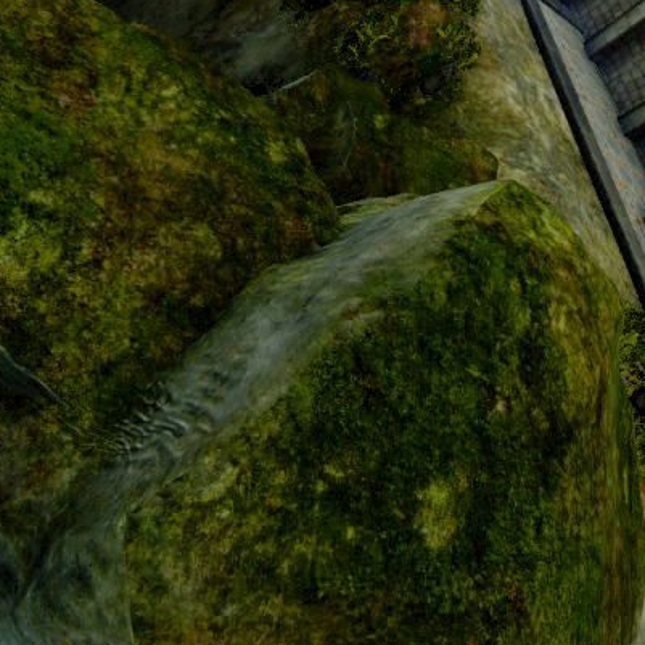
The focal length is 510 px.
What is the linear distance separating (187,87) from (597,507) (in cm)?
396

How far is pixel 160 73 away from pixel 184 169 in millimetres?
793

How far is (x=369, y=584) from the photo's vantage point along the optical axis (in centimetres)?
215

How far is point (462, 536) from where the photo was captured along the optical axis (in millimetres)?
2284

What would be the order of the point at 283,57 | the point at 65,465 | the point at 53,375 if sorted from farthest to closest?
the point at 283,57 > the point at 53,375 > the point at 65,465

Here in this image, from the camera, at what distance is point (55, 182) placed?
3136 millimetres

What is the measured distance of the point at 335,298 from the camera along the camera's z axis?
2.62 metres

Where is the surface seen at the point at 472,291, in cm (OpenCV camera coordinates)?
(78, -16, 259)

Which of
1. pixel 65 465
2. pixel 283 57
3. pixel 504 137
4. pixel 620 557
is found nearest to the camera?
pixel 65 465

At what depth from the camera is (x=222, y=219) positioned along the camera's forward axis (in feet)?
11.8

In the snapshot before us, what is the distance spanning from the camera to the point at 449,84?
11520 millimetres

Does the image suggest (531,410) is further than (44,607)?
Yes

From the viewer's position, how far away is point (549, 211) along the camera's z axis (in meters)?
3.34

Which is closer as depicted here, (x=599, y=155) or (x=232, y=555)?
(x=232, y=555)

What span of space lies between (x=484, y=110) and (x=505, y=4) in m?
5.22

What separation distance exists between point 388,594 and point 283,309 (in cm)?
146

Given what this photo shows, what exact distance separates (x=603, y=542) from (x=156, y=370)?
280 centimetres

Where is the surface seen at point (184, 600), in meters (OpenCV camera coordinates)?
(-0.52, 1.06, 2.08)

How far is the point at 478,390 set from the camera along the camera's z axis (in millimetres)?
2498

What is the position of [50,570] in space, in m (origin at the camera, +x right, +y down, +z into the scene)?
(-1.09, 1.00, 2.25)

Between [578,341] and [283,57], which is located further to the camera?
[283,57]

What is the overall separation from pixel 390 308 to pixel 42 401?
1.85 metres

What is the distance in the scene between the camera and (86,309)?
2969 millimetres
